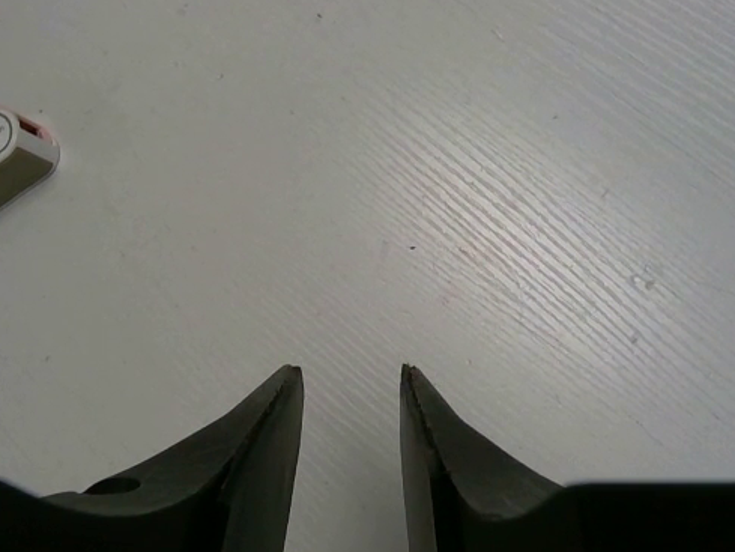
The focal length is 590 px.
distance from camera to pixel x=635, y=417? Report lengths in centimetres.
22.3 cm
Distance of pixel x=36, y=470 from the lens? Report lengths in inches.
10.7 in
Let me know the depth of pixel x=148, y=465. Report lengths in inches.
3.3 in
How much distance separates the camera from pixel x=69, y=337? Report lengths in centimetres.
28.0 cm
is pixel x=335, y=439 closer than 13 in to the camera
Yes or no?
Yes
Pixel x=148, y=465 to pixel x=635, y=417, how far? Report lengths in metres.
0.196 m
